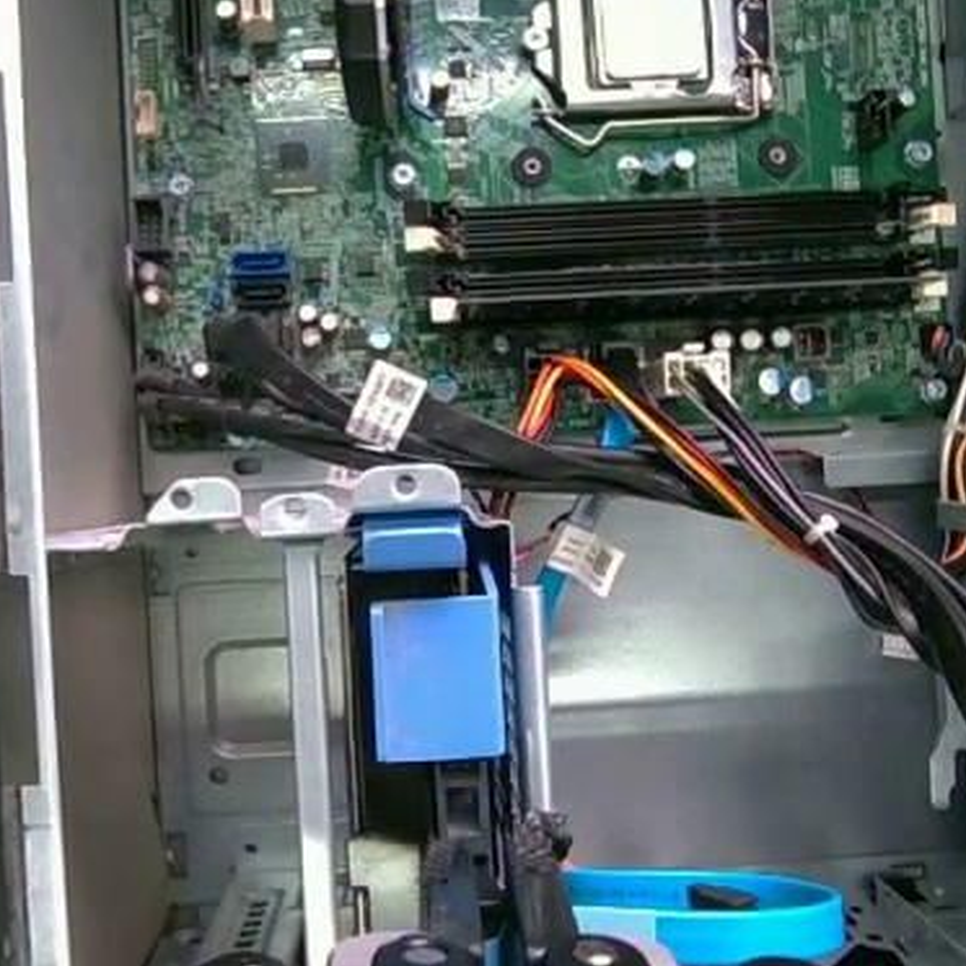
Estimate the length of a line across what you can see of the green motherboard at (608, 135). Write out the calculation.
Actual span ≈ 24.4 cm
Endpoints: (133, 135), (936, 135)
Span in the image = 936 - 133 = 803 px
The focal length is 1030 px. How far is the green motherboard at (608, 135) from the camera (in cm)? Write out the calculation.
Depth = focal length × actual span / span in the image = 1030 × 24.4 / 803 = 31.3 cm
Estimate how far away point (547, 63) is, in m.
0.31
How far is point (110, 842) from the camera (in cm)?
25.5
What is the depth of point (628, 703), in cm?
32.7
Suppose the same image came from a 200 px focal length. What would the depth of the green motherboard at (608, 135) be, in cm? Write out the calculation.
Depth = focal length × actual span / span in the image = 200 × 24.4 / 803 = 6.1 cm
